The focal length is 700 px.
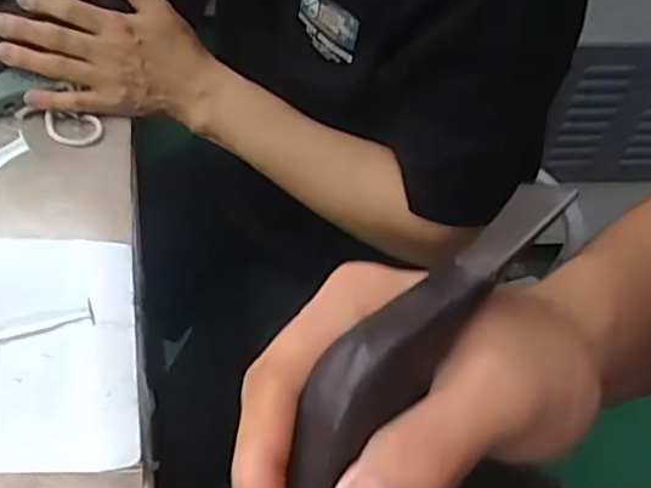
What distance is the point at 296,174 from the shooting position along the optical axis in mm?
589

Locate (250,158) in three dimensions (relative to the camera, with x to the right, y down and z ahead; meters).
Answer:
(-0.065, -0.073, 0.595)

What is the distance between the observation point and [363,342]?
20.4 cm

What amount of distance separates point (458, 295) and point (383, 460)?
5.5cm

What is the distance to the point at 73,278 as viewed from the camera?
428 millimetres

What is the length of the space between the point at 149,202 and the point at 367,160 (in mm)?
287

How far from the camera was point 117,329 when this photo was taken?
0.399m

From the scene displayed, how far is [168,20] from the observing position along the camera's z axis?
582 millimetres

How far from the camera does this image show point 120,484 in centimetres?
32.7

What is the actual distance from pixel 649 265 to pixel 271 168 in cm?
34.5

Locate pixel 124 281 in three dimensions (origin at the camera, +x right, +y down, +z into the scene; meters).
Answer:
(-0.128, 0.023, 0.432)

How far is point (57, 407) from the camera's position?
0.353 meters

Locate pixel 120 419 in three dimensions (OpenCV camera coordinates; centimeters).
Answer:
(-10.7, 9.2, 35.4)

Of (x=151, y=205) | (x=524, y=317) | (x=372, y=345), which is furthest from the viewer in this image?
(x=151, y=205)

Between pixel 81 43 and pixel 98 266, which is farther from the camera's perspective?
pixel 81 43

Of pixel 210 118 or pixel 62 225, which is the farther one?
pixel 210 118

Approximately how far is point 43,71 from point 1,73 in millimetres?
33

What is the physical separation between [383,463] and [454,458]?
1.9cm

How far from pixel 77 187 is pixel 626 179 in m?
1.292

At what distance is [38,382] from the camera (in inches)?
14.24

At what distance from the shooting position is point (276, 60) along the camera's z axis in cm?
70.4

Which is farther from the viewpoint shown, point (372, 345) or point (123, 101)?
point (123, 101)

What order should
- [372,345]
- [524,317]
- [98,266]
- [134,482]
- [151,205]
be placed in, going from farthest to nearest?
[151,205] > [98,266] > [134,482] > [524,317] > [372,345]
